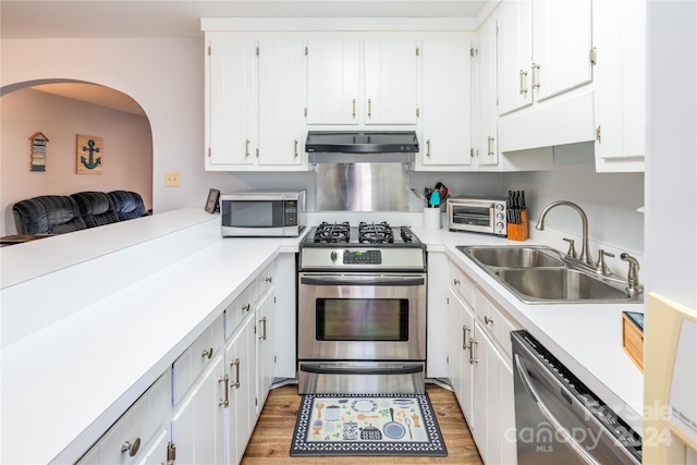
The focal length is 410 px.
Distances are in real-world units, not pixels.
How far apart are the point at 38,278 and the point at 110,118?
637 centimetres

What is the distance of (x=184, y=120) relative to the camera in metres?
3.03

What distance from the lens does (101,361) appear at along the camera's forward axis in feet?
3.01

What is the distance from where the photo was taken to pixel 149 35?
294 centimetres

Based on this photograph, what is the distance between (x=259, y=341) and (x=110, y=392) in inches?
50.0

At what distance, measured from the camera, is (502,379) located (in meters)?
1.45

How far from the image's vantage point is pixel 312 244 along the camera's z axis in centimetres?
238

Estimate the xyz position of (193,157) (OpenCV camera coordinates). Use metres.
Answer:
(-1.17, -0.56, 3.05)

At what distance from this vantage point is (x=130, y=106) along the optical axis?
621 centimetres

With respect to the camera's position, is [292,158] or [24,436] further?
[292,158]

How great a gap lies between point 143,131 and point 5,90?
4071mm

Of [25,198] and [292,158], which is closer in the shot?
[292,158]

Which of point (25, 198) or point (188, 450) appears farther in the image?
point (25, 198)

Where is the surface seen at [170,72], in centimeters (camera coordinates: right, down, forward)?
(-132, -119, 300)

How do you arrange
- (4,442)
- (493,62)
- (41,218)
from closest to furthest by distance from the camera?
(4,442), (493,62), (41,218)

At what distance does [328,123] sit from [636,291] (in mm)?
1932

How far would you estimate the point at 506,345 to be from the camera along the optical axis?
143cm

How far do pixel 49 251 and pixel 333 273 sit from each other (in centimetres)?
135

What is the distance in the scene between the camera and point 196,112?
303 cm

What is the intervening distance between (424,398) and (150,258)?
5.52 ft

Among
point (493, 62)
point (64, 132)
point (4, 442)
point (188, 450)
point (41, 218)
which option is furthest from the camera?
point (64, 132)

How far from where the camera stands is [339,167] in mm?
3004

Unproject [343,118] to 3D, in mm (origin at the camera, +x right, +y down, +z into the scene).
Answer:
(-32, -754, 2674)
